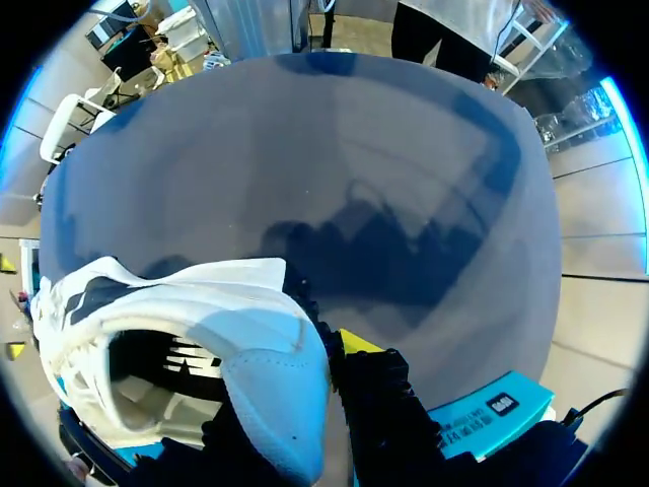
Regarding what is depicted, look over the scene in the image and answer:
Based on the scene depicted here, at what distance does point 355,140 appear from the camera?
0.856ft

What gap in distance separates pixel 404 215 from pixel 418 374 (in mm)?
234

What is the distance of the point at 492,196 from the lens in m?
0.27

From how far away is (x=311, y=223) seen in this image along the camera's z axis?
255 mm

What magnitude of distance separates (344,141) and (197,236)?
0.23 m

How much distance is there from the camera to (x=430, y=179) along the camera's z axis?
0.27 metres

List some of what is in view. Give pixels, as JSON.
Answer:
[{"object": "heel collar", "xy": [269, 391]}]

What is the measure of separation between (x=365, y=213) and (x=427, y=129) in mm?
180

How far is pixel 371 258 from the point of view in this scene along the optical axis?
257 mm

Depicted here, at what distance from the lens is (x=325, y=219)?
0.26 m

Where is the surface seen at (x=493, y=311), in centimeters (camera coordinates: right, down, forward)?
(28.9, 10.7, 26.5)

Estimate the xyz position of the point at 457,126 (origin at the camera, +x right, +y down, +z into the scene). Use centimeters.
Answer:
(23.4, -21.1, 27.1)

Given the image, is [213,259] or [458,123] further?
[458,123]

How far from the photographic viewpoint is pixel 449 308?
261mm

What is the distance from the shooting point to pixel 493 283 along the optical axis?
266 mm

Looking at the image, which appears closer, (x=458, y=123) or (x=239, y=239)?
(x=239, y=239)

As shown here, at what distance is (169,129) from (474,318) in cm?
58.2
